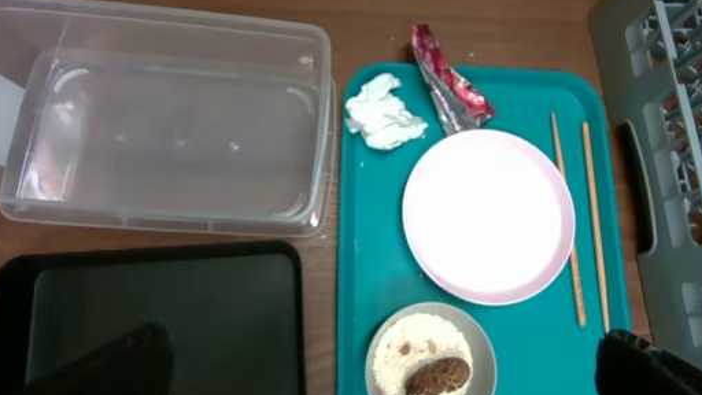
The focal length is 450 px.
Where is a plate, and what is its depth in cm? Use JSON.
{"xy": [490, 216], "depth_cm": 48.5}
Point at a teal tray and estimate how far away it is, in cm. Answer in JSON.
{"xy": [365, 284], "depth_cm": 45.9}
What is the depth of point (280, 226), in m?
0.443
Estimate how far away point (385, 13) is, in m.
0.539
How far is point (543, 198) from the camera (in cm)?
49.1
